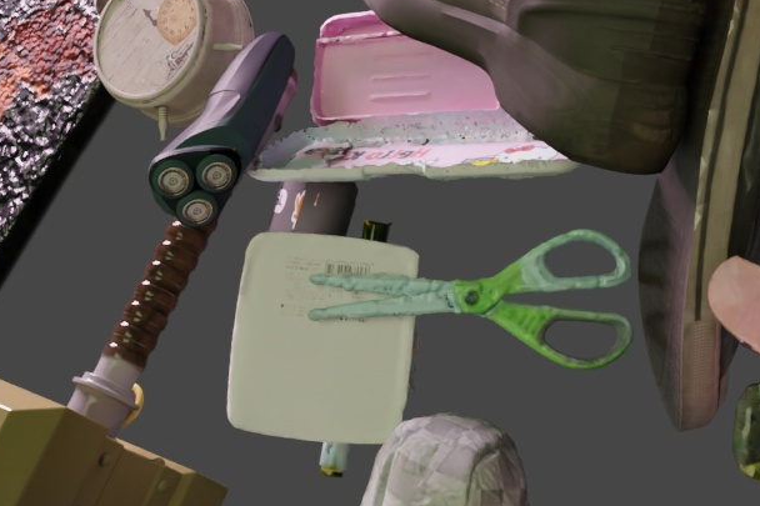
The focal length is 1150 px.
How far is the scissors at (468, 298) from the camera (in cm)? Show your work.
Edges: (311, 277), (632, 337)
Actual span parallel to the image plane ≈ 17.0 cm
Span in pixels = √((632 - 311)² + (337 - 277)²) = 327 px
Depth = focal length · actual span / span in pixels = 1150 · 17.0 / 327 = 59.8 cm
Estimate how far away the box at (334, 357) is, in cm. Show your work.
Edges: (322, 234), (322, 441)
Actual span parallel to the image plane ≈ 11.5 cm
Span in pixels = 441 - 234 = 207 px
Depth = focal length · actual span / span in pixels = 1150 · 11.5 / 207 = 63.9 cm
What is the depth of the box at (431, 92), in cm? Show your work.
Edges: (254, 166), (575, 166)
Actual span parallel to the image plane ≈ 18.2 cm
Span in pixels = 575 - 254 = 321 px
Depth = focal length · actual span / span in pixels = 1150 · 18.2 / 321 = 65.2 cm
